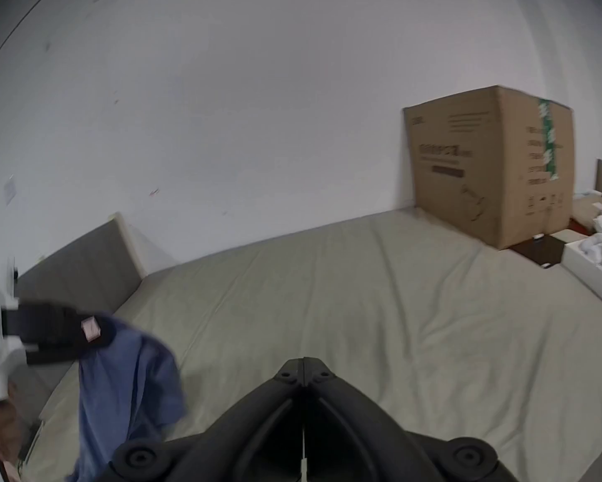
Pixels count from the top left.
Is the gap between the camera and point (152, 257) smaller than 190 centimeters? yes
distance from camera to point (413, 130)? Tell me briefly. Point (413, 130) lies at roughly 94.4 centimeters from the camera.
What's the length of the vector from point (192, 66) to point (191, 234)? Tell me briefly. A string stretched from point (192, 66) to point (191, 234) would measure 81.5 centimeters.
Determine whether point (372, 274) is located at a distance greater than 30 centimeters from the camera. yes
